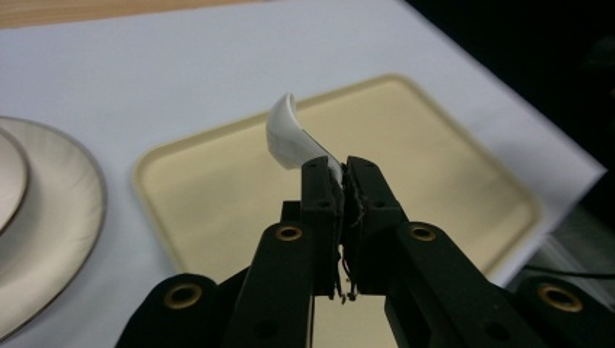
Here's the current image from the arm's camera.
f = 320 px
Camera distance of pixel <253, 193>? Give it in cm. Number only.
29.4
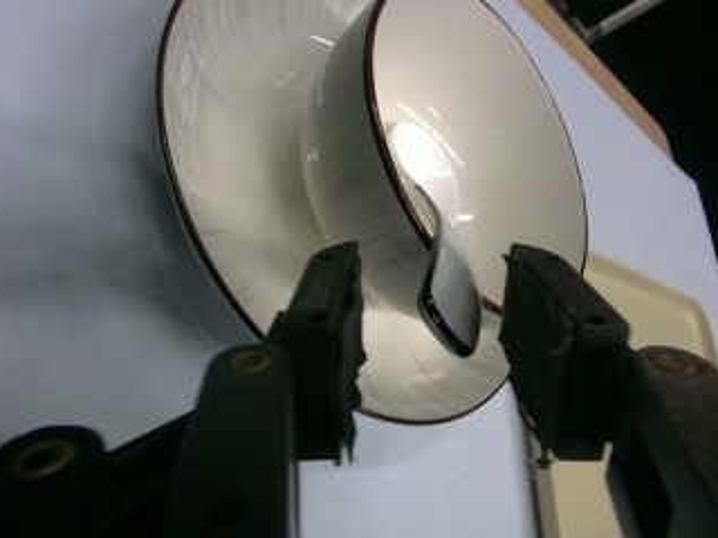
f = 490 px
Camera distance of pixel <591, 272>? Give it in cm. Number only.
34.3
